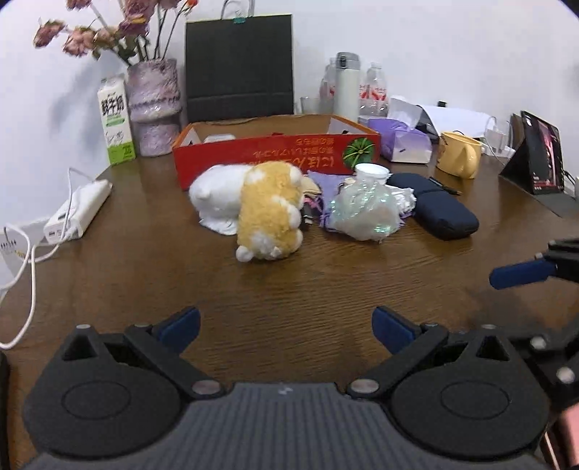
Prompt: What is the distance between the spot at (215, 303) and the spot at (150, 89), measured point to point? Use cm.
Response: 54.3 cm

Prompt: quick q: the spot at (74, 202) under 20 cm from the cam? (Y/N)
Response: N

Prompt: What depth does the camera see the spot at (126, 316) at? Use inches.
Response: 7.4 in

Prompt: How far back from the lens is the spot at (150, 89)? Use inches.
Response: 19.0 in

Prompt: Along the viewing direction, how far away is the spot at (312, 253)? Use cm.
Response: 25.6 cm

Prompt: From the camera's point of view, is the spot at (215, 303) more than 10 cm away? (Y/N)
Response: Y

